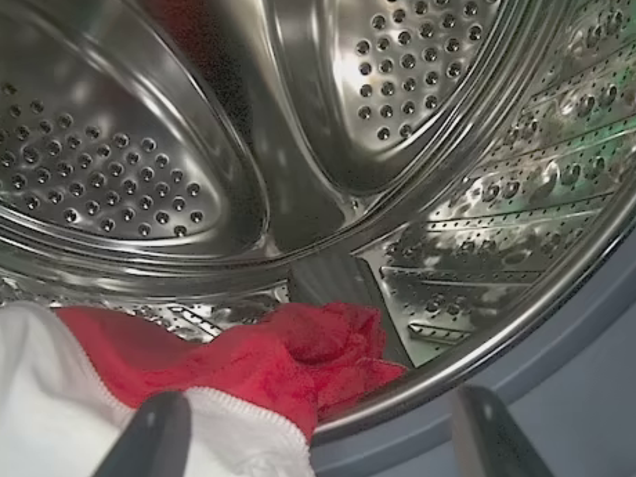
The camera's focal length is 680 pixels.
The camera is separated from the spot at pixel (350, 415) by 22 centimeters.
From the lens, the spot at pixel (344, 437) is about 22 centimeters away.
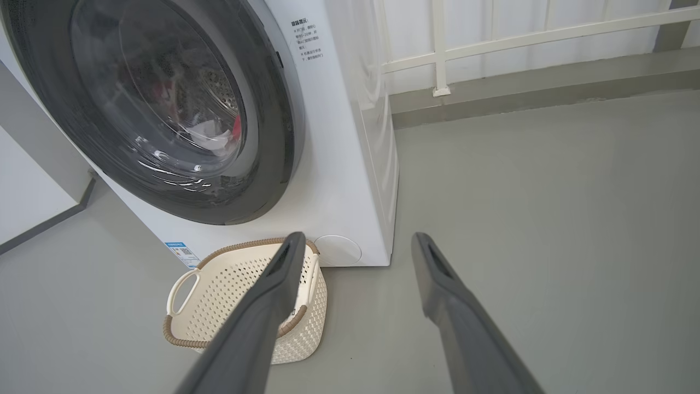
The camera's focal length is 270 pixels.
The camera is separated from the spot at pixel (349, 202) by 50 centimeters.
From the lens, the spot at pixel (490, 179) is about 79 centimeters away.
